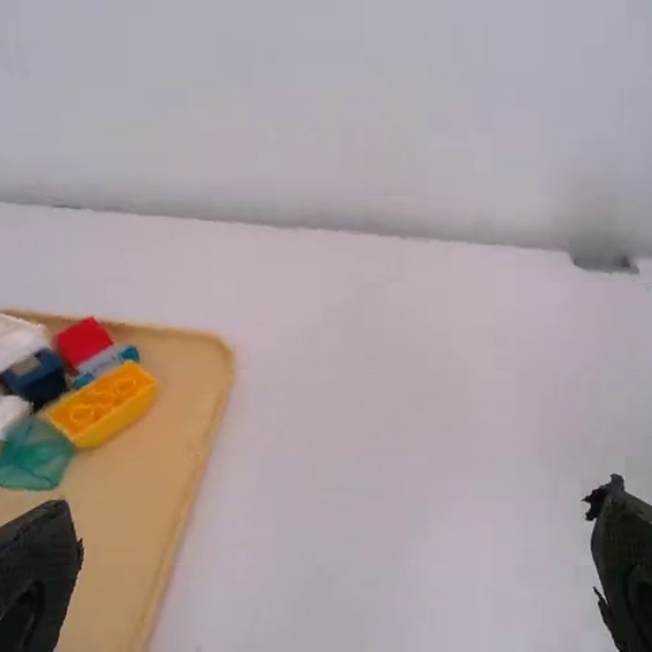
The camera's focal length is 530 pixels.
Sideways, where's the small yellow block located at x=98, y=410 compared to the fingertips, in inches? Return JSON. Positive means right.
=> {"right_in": -6.0}
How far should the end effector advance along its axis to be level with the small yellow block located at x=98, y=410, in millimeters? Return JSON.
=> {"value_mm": 216}
